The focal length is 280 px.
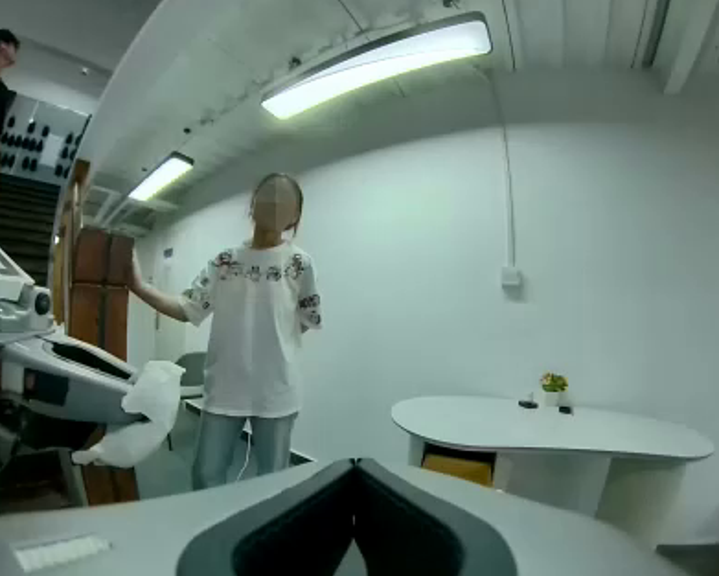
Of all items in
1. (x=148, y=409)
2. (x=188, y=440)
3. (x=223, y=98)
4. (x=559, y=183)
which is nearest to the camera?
(x=148, y=409)

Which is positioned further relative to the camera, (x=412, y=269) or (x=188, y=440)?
(x=188, y=440)

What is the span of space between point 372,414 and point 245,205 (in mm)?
1920

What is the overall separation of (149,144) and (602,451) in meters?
3.327

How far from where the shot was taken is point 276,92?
1.257 metres

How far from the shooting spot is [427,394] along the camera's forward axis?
1.309 m

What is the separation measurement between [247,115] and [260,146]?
40.4 cm

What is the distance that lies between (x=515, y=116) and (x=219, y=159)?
2404 millimetres

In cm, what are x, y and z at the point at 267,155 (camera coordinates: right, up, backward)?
(-75.6, 111.3, -219.8)

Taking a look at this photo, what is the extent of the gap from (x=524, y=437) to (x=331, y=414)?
3.836 ft

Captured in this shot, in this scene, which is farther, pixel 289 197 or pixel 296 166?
pixel 296 166

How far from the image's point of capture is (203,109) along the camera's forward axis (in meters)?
1.716

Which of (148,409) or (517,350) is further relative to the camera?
(517,350)

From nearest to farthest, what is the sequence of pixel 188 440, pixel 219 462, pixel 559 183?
pixel 219 462
pixel 559 183
pixel 188 440

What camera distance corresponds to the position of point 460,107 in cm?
141.1

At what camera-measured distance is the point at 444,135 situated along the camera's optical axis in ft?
4.729

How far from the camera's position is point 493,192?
1.274 metres

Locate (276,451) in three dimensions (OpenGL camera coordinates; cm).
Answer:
(-30.9, -59.3, -88.9)

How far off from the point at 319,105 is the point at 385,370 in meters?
1.791

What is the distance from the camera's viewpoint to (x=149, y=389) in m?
0.142

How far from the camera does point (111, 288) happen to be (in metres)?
0.602

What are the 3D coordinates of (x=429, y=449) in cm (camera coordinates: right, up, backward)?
(23.9, -54.3, -82.8)

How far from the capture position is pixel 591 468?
33.69 inches
